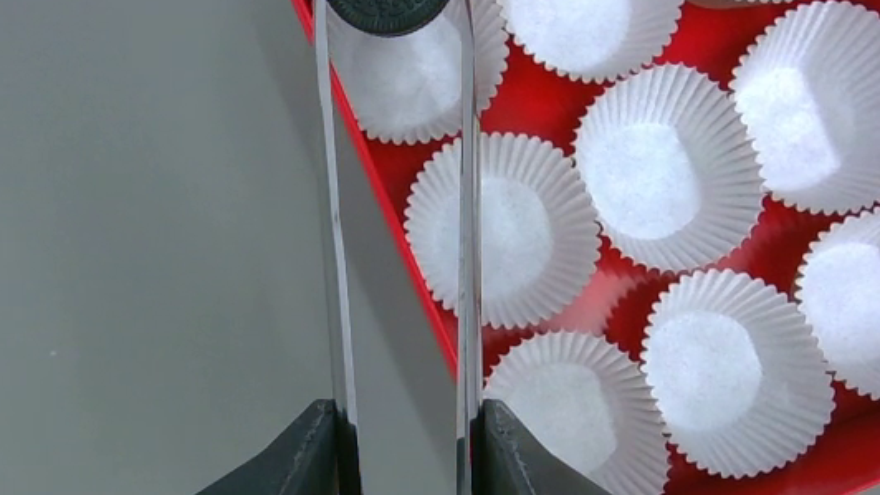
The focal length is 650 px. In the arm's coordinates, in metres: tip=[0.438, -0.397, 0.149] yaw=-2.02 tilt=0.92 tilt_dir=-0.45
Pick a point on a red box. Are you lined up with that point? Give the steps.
Red box: pixel (872, 441)
Where the gripper would land, going straight down: (415, 395)
Offset right in the image ≈ 0.167 m
Offset up in the image ≈ -0.016 m
Image right, in the arm's axes = (cos(yaw), sin(yaw)) = (cos(-2.02), sin(-2.02)) = (-0.434, -0.901)
Image up, in the arm's axes = (-sin(yaw), cos(yaw)) = (0.901, -0.434)
Move = offset right * image right + offset up * image up = 0.167 * (-0.434, -0.901) + (-0.016) * (0.901, -0.434) = (-0.087, -0.144) m
New position = tip + move = (0.438, -0.397) + (-0.087, -0.144) = (0.351, -0.541) m
Distance to move = sqrt((-0.087)^2 + (-0.144)^2) = 0.168 m
Lined up (within 0.02 m)? 0.168 >= 0.02, so no
